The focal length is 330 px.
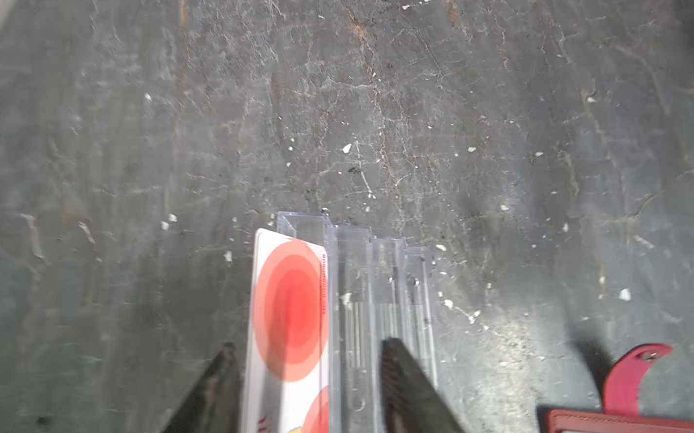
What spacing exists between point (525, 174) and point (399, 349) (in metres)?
0.237

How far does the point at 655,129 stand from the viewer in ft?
1.029

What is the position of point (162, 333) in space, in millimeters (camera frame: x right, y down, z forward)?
(-126, 73, 218)

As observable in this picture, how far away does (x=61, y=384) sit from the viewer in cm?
20.3

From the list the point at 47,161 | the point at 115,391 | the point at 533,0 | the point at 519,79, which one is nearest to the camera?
the point at 115,391

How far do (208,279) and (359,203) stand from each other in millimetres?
124

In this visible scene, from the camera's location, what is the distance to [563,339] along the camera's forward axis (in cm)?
25.5

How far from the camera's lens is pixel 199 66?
0.272 m

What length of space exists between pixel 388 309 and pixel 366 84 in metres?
0.178

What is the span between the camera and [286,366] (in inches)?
5.38

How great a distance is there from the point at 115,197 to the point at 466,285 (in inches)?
10.64

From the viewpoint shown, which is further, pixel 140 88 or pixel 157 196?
pixel 140 88

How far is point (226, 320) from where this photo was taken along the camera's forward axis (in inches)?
8.88

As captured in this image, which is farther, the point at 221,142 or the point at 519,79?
the point at 519,79

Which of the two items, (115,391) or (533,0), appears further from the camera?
(533,0)

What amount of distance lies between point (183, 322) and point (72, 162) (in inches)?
5.95

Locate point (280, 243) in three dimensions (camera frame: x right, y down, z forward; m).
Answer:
(-0.030, 0.010, 0.142)

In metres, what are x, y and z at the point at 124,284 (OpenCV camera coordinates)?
(-0.158, 0.045, 0.221)

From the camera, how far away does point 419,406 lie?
80mm

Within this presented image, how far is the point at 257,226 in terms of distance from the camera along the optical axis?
24.4 cm

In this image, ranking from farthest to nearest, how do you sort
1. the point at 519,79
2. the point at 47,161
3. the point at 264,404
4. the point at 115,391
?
the point at 519,79 > the point at 47,161 > the point at 115,391 > the point at 264,404

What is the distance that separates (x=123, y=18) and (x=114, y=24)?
0.034 ft

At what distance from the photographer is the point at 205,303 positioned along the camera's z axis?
226mm
